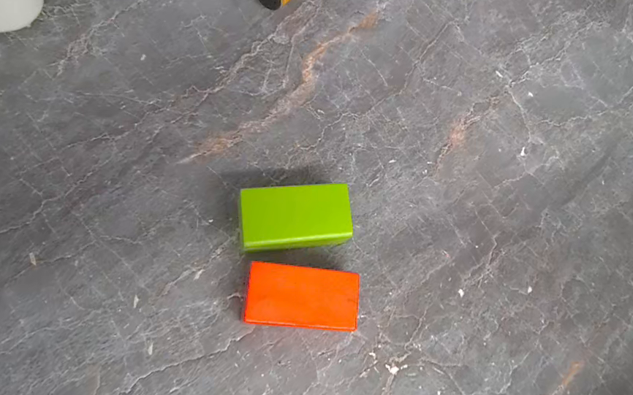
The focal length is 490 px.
Operator: Can you tell how far pixel [493, 325] is from the camera?
Robot: around 30.9 centimetres
Operator: Estimate how far from the lens pixel [305, 394] is.
Robot: around 27.7 centimetres
Operator: Between pixel [145, 252] and pixel [527, 284], which is at greater depth?
Robot: pixel [527, 284]
Operator: What distance is pixel [285, 44] from the camera at?
Robot: around 32.7 centimetres
Operator: Depth to pixel [186, 307], please.
Robot: around 27.6 centimetres
